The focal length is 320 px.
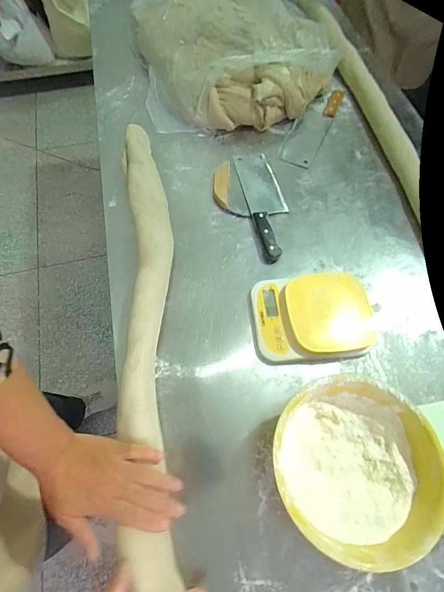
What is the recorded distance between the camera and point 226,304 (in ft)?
1.898

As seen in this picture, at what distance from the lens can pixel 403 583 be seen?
1.355ft

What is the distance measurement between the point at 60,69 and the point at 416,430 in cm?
225.2

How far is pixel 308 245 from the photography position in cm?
64.5

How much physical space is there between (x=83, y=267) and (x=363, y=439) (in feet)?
4.446

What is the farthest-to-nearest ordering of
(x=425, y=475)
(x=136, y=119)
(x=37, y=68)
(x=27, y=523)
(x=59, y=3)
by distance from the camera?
(x=37, y=68) → (x=59, y=3) → (x=136, y=119) → (x=27, y=523) → (x=425, y=475)

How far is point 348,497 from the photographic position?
0.421 meters

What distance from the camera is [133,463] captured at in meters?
0.430

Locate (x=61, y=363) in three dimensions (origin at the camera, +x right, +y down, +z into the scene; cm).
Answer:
(-63.8, 26.6, 128.6)

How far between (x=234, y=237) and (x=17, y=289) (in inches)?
47.65

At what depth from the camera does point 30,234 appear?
1.552 metres

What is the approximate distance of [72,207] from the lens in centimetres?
161.8

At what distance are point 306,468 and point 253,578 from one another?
148mm

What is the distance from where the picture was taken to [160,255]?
0.558 metres

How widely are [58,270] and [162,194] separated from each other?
3.416ft

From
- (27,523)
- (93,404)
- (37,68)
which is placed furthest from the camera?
(37,68)

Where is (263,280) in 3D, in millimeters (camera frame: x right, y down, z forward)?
(76, -29, 601)

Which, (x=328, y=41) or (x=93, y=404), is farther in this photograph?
(x=93, y=404)

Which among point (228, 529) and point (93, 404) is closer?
point (228, 529)

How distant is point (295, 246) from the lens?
64.2 cm

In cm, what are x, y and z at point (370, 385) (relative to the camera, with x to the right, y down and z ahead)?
(20.0, 12.0, 43.6)

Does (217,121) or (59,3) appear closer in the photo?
(217,121)

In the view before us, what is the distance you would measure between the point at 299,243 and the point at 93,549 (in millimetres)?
573
